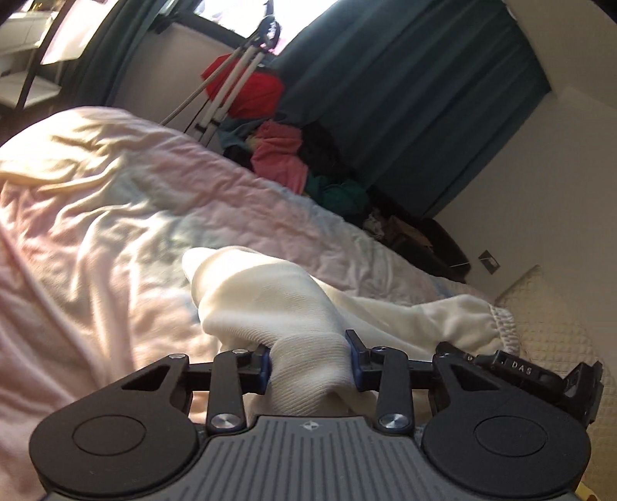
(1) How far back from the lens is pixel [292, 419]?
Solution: About 2.5 inches.
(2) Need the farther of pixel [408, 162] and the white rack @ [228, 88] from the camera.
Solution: Pixel [408, 162].
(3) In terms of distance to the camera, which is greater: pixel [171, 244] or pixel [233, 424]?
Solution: Pixel [171, 244].
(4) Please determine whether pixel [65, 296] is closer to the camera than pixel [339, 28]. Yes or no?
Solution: Yes.
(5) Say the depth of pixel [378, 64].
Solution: About 55.0 inches.
